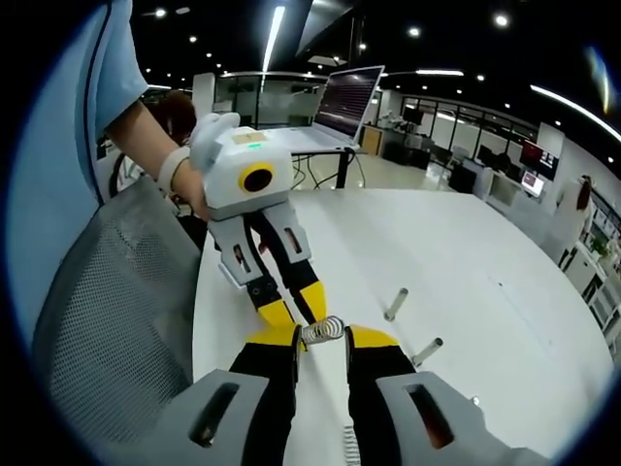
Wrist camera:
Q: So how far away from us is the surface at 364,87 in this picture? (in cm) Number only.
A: 42.9
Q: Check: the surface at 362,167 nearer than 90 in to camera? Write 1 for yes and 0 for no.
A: 0
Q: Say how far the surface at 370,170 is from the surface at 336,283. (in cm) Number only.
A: 353.5
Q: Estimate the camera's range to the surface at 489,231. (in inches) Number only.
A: 21.4
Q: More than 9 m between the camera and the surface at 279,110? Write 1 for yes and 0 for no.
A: 0
